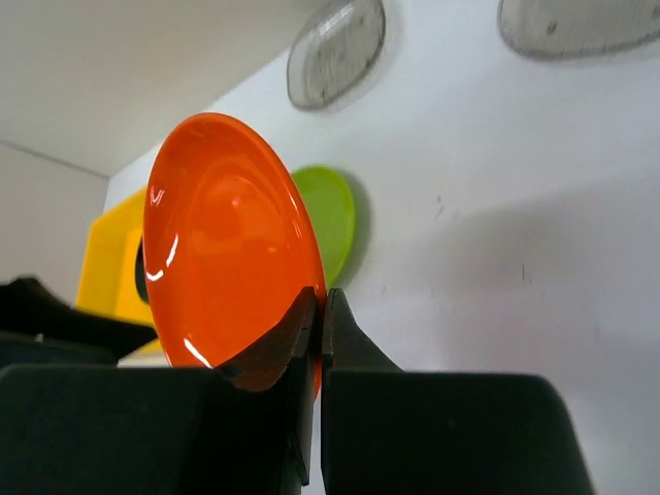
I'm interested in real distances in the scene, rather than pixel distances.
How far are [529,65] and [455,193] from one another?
11.3cm

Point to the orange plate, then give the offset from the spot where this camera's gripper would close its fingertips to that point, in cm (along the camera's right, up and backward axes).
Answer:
[222,232], offset (-5.3, 2.5, -5.6)

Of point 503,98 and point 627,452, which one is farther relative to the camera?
point 503,98

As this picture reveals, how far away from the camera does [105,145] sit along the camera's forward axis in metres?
0.782

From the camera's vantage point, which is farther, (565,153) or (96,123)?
(96,123)

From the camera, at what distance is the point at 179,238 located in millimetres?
226

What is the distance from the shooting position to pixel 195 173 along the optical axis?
207 mm

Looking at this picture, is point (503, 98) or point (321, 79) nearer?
point (503, 98)

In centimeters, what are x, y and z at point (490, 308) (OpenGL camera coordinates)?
(10.8, -4.6, -28.7)

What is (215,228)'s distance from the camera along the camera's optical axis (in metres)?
0.208

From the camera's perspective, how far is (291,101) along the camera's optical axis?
0.493m

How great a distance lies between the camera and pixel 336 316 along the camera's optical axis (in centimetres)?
10.9

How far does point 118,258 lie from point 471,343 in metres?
0.670

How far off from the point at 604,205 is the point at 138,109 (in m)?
0.688

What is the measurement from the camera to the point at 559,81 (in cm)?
29.4

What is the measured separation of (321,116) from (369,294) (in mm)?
226

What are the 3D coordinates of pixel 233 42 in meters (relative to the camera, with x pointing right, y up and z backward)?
(-0.142, 0.271, -0.540)

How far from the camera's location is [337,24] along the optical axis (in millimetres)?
481
